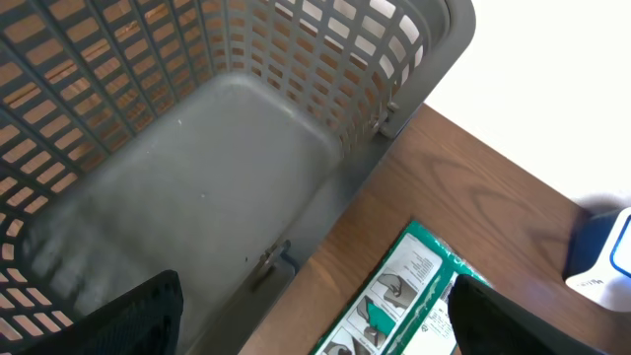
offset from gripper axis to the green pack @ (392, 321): right 9 centimetres; down 26 centimetres
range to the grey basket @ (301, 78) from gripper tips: 37 centimetres
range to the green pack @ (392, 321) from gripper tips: 34 centimetres
